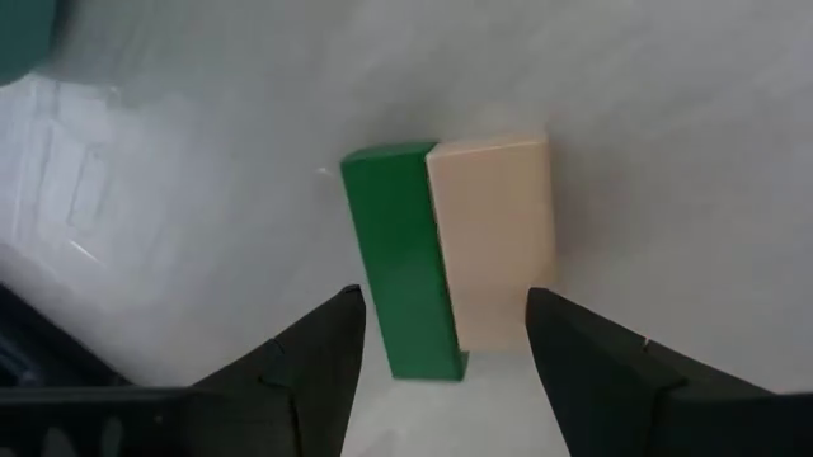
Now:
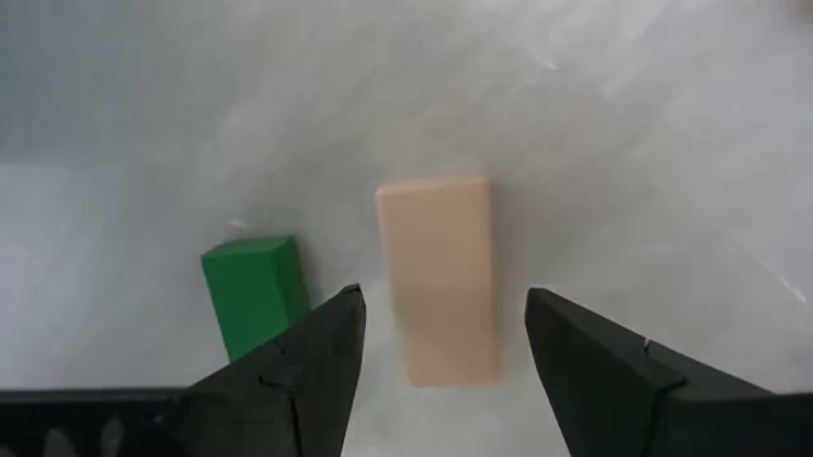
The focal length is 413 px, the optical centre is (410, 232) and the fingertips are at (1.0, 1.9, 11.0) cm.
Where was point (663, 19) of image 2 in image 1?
out of view
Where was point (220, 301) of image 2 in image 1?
[358, 211]
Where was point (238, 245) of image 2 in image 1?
[377, 150]
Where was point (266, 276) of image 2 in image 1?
[409, 183]
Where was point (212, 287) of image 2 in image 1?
[351, 196]
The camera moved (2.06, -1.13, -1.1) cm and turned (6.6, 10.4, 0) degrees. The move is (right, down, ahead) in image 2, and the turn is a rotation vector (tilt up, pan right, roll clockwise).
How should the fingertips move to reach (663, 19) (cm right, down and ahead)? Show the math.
Same point in image 1: out of view, so can't triangulate
Estimated depth: about 10.5 cm
Right of the camera = (x - centre x) * depth / focal length = (663 - 410) * 10.5 / 413 = 6.4 cm
Down from the camera = (y - centre y) * depth / focal length = (19 - 232) * 10.5 / 413 = -5.4 cm
From the fingertips = (right, down, depth) - fingertips = (6.4, -5.4, 10.5) - (1.0, 1.9, 11.0) = (5.4, -7.3, -0.5) cm
Between the fingers? no
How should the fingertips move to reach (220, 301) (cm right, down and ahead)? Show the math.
Same point in image 1: (358, 211)
Lens distortion: small
Without the rotation = (358, 211) rotated by (-6.6, -10.4, 0) degrees = (279, 259)
Parallax in x = 279 - 220 = 59 px
Pixels from centre = 279 - 410 = -131 px
Depth = (focal length * move right - pixels from centre * move ahead) / parallax = (413 * 2.06 - (-131) * (-1.1)) / 59 = (850.78 - 144.1) / 59 = 706.68 / 59 = 12.0 cm
Right of the camera = (x - centre x) * depth / focal length = (220 - 410) * 12.0 / 413 = -5.5 cm
Down from the camera = (y - centre y) * depth / focal length = (301 - 232) * 12.0 / 413 = 2.0 cm
From the fingertips = (right, down, depth) - fingertips = (-5.5, 2.0, 12.0) - (1.0, 1.9, 11.0) = (-6.5, 0.1, 1.0) cm
Between the fingers? no
